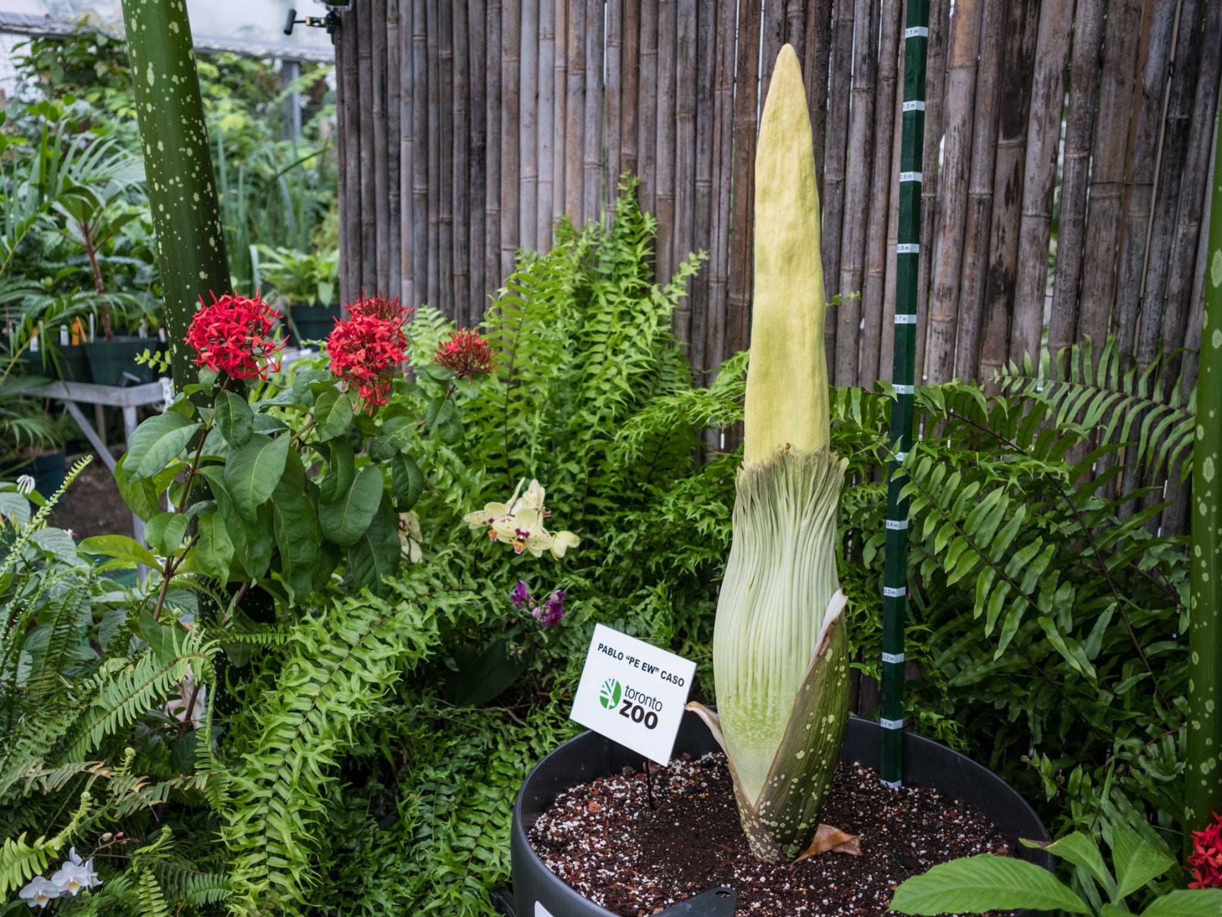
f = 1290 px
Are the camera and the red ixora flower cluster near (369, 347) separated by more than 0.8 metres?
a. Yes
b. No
a. Yes
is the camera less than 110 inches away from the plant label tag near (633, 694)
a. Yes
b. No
a. Yes
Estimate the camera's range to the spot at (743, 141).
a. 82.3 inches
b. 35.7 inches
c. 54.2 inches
a. 82.3 inches
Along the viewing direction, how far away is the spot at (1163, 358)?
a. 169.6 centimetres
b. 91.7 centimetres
a. 169.6 centimetres
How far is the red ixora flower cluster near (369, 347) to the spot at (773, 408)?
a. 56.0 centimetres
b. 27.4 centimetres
a. 56.0 centimetres
